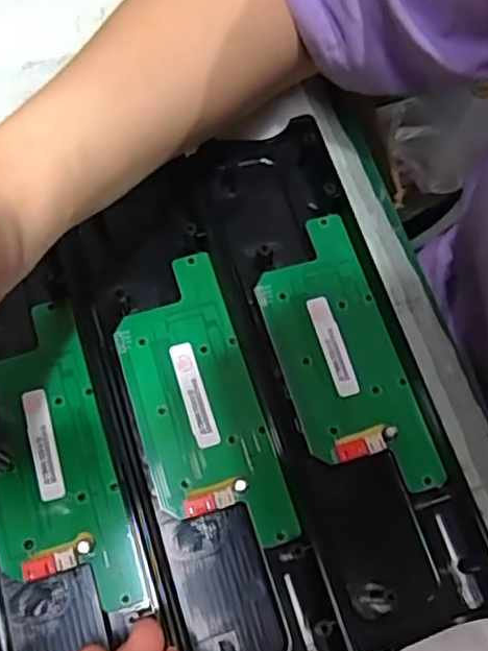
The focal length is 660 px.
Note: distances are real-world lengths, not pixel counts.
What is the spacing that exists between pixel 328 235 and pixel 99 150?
14.2 cm

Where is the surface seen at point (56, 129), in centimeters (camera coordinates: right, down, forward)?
(-5.9, -6.2, 21.1)

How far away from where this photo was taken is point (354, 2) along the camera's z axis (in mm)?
285

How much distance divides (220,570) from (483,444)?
13.4cm

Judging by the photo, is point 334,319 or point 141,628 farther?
point 334,319

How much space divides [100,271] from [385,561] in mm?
183

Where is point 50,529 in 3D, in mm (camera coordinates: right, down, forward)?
(-81, 85, 274)

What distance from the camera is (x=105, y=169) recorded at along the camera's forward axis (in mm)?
227

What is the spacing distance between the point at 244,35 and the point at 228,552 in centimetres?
21.9

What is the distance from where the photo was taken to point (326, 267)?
321 millimetres

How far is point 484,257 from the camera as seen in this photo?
31.5cm

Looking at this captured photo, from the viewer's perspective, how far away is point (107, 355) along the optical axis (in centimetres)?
31.1

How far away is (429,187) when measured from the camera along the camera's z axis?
1157 millimetres

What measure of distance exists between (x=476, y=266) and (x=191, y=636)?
0.216 meters

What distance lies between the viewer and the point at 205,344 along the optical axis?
305mm

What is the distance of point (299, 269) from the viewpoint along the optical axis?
1.051 ft

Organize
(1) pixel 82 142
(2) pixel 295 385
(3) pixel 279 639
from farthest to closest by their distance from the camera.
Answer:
(2) pixel 295 385 > (3) pixel 279 639 > (1) pixel 82 142

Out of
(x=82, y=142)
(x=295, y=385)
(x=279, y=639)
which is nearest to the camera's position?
(x=82, y=142)

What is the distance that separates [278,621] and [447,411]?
0.405ft

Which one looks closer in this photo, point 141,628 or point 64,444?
point 141,628

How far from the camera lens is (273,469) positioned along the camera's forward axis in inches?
11.26

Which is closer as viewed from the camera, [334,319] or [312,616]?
[312,616]

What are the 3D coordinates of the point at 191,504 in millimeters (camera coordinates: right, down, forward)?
(-22, 75, 277)
